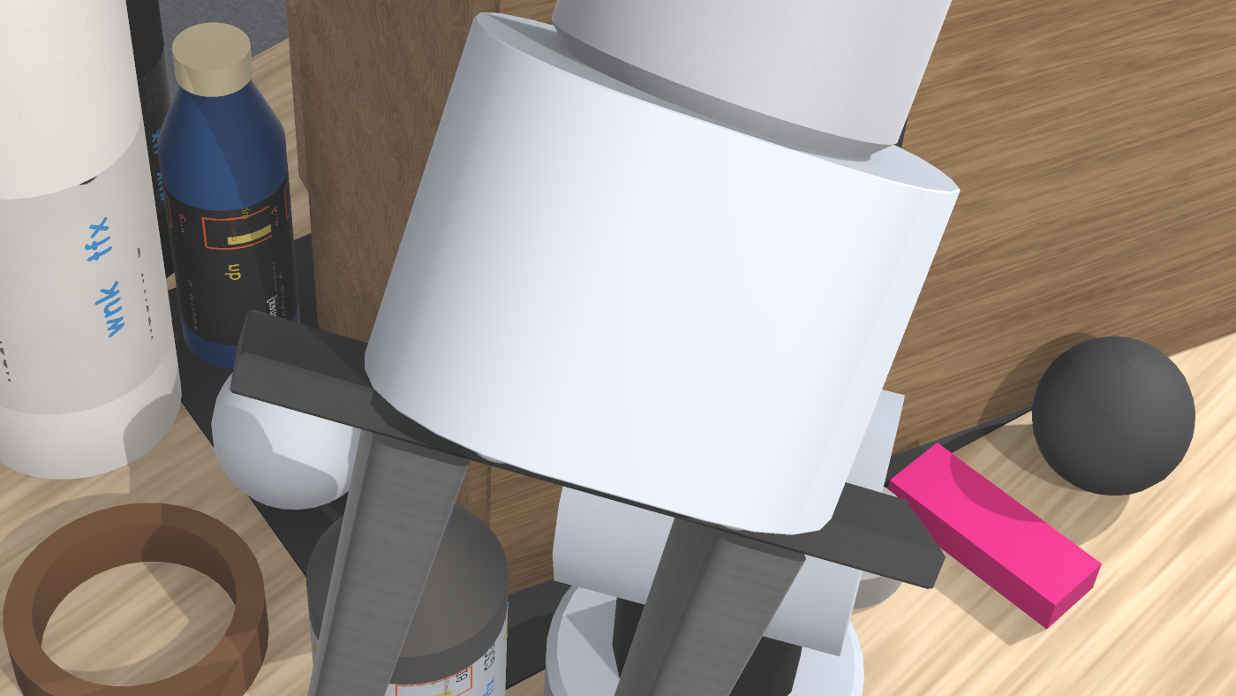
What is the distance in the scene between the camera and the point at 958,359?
0.847 meters

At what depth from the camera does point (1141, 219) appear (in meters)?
0.838

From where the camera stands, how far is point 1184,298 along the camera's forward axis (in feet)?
2.947

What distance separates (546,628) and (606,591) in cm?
13.0

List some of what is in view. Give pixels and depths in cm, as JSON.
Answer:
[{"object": "ball", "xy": [1113, 416], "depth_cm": 82.3}]

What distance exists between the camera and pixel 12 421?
81.8 cm

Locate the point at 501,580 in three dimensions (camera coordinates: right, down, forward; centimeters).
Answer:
(-3.9, 7.7, 67.7)

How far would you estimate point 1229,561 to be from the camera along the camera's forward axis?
2.782 ft

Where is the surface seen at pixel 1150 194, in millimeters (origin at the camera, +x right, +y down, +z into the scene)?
(216, -62, 829)

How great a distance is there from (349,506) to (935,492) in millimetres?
576

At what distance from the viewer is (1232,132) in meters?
0.825

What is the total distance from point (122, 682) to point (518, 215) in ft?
1.853

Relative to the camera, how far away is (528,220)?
25.9cm

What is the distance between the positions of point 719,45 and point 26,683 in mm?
572

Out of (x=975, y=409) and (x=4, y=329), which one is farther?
(x=975, y=409)

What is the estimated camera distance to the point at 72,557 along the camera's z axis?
793mm

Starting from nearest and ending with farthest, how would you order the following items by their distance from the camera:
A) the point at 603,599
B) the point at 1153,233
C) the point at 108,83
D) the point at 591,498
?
the point at 591,498
the point at 108,83
the point at 603,599
the point at 1153,233

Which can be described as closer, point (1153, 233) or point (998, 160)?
point (998, 160)
